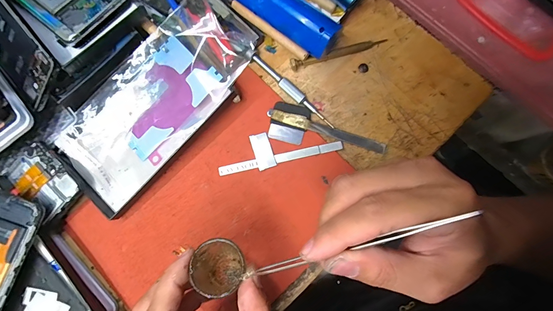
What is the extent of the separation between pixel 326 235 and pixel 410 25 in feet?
0.930

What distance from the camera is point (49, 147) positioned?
0.972ft

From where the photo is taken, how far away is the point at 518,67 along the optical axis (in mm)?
356

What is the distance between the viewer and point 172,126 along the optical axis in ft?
0.991

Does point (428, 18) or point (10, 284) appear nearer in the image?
point (10, 284)

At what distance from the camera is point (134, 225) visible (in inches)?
12.03

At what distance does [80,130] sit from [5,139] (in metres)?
0.057

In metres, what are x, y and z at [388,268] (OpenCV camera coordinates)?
(0.060, 0.060, 0.162)

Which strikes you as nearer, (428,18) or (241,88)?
(241,88)

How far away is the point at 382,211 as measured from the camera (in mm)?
153

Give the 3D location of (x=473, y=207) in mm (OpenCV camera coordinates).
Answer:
(98, 26, 151)

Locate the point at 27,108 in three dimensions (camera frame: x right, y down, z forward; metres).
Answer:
(-0.232, -0.044, 0.285)

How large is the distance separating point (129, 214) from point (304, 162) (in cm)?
18.4

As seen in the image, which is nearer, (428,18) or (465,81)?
(465,81)

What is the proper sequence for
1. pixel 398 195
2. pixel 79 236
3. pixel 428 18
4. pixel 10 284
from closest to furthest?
pixel 398 195
pixel 10 284
pixel 79 236
pixel 428 18

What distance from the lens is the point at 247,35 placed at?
0.337 m

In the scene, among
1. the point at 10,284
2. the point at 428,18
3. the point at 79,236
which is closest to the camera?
the point at 10,284

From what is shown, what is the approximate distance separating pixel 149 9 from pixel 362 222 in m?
0.317

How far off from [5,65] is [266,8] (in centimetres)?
25.0

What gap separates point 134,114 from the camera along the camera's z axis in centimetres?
30.4

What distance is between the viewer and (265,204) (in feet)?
1.001

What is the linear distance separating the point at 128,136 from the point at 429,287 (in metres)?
0.285

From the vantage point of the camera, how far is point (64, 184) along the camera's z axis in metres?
0.292
